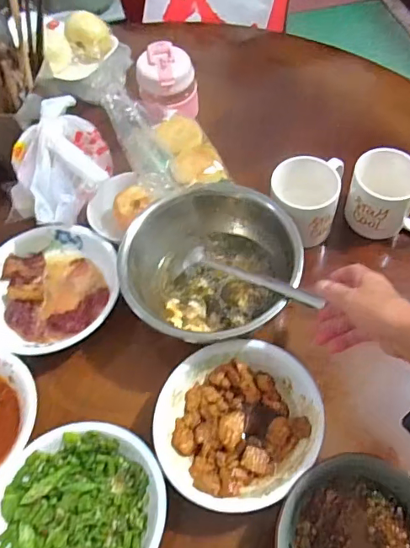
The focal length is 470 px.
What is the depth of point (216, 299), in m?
0.54
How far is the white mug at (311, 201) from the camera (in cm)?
66.3
